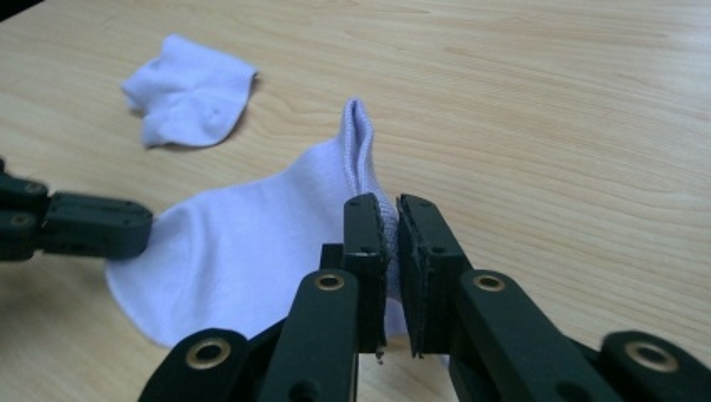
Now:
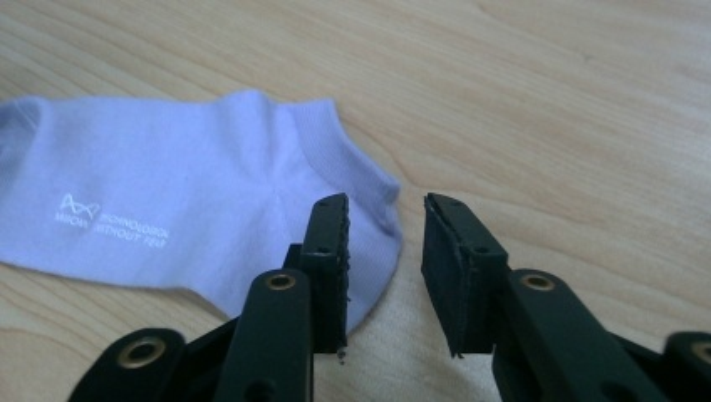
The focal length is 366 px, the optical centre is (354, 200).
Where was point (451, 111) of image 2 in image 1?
[321, 80]
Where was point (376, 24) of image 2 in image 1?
[287, 46]
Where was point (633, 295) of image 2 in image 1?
[393, 141]
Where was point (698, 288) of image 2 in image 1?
[425, 135]
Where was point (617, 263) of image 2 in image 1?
[389, 130]
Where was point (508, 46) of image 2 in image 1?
[358, 48]
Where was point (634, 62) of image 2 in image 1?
[423, 48]
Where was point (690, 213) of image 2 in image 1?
[431, 107]
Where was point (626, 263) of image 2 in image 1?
[394, 130]
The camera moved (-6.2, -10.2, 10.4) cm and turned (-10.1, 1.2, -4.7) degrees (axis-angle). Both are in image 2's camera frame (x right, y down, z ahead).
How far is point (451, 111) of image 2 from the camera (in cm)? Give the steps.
Same point in image 1: (321, 80)
Lens distortion: small
With the camera's turn undone = (321, 80) rotated by (10.1, -1.2, 4.7) degrees = (324, 0)
Disparity in x = 324 - 451 = -127 px
Pixels from centre = 324 - 354 = -30 px
Depth = (focal length × move right - pixels from centre × move ahead) / disparity = (366 × (-6.2) - (-30) × 10.4) / (-127) = (-2269.2 - (-312)) / (-127) = -1957.2 / (-127) = 15.4 cm
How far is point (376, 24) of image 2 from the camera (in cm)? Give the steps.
Same point in image 1: (287, 46)
Lens distortion: small
With the camera's turn undone = (287, 46) rotated by (10.1, -1.2, 4.7) degrees = (289, -44)
Disparity in x = 289 - 376 = -87 px
Pixels from centre = 289 - 354 = -65 px
Depth = (focal length × move right - pixels from centre × move ahead) / disparity = (366 × (-6.2) - (-65) × 10.4) / (-87) = (-2269.2 - (-676)) / (-87) = -1593.2 / (-87) = 18.3 cm
